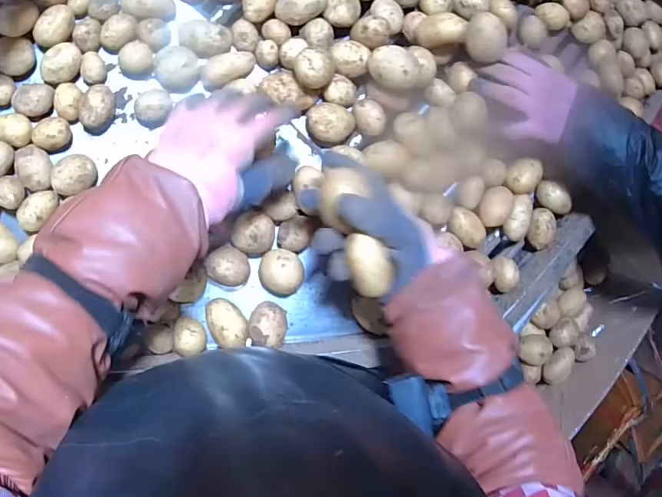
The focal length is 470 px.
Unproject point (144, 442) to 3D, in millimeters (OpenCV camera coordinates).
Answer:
(-95, 102, 219)

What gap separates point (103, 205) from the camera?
306 mm

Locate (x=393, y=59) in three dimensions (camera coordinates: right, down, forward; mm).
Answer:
(77, -203, 481)

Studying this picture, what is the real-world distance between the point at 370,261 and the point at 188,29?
1.031 feet

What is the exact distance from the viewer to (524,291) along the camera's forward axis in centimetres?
58.5

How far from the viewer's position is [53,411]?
0.241 m

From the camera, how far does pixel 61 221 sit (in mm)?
296

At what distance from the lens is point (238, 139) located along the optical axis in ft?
1.266

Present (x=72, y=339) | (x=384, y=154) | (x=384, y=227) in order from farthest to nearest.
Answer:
(x=384, y=154), (x=384, y=227), (x=72, y=339)

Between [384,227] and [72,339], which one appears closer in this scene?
[72,339]

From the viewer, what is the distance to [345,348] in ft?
1.789

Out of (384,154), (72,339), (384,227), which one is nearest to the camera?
(72,339)

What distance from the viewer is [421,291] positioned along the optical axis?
15.65 inches

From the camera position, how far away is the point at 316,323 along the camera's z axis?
57.5 centimetres

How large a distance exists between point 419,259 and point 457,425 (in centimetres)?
14.3

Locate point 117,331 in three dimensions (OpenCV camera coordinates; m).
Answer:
(-0.157, 0.060, 0.319)

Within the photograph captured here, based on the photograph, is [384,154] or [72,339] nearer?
[72,339]

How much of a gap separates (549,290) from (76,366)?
579 millimetres

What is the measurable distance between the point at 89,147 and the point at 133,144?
5.2cm

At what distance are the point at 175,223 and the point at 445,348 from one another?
0.778 ft

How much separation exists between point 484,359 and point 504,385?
0.033 metres

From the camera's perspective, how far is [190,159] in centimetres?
37.4
